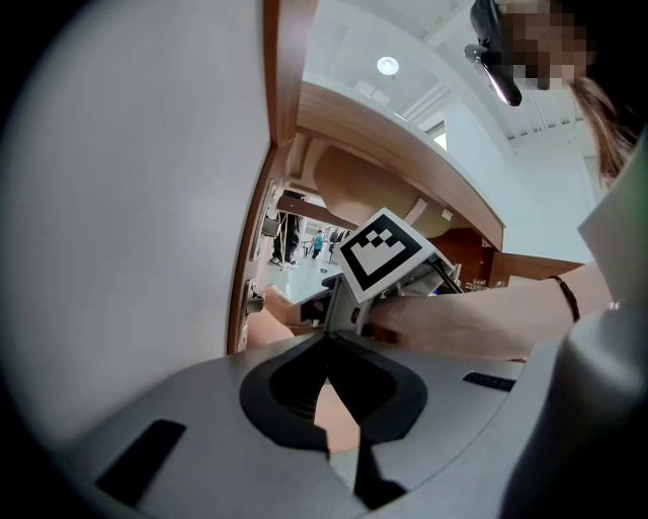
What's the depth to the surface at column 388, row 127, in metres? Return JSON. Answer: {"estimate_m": 0.148}
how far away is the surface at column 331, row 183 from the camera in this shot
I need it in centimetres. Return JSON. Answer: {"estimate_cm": 28.8}
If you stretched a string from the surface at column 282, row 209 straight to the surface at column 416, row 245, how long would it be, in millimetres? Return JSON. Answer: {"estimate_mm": 442}
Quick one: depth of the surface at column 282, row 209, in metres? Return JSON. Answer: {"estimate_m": 0.467}
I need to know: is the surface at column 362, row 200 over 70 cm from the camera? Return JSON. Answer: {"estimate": false}
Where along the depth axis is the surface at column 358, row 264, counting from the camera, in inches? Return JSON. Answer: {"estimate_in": 4.8}
